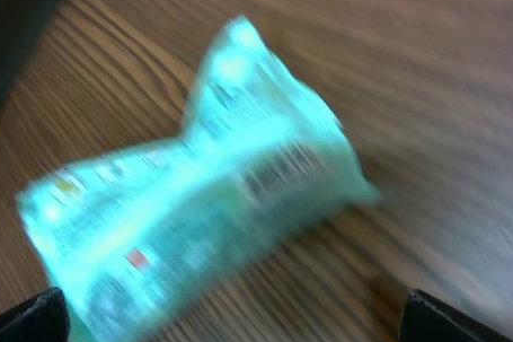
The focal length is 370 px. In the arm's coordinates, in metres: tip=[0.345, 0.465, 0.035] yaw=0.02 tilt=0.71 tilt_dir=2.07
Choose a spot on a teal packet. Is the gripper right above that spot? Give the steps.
Teal packet: pixel (157, 216)
Spot straight below the gripper: (279, 290)
Error right in the picture ≈ -0.032 m
Error up in the picture ≈ 0.027 m
Picture right, in the arm's axes = (cos(yaw), sin(yaw)) = (cos(0.02), sin(0.02)) = (1.000, 0.020)
Picture up, in the arm's axes = (-sin(yaw), cos(yaw)) = (-0.020, 1.000)
Move = error right × picture right + error up × picture up = -0.032 × (1.000, 0.020) + 0.027 × (-0.020, 1.000) = (-0.033, 0.026) m
Goal = tip + move = (0.345, 0.465) + (-0.033, 0.026) = (0.312, 0.491) m
Distance to move = √((-0.033)² + 0.026²) = 0.042 m
Lined up (within 0.02 m)? 0.042 ≥ 0.02, so no
